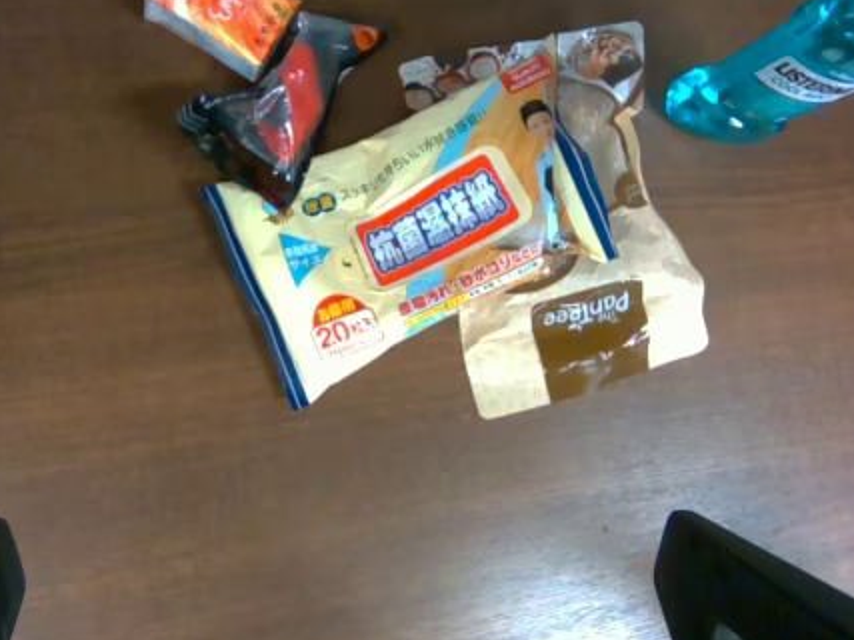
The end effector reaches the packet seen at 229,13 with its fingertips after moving 63 millimeters to the left, 68 millimeters up and 326 millimeters forward.
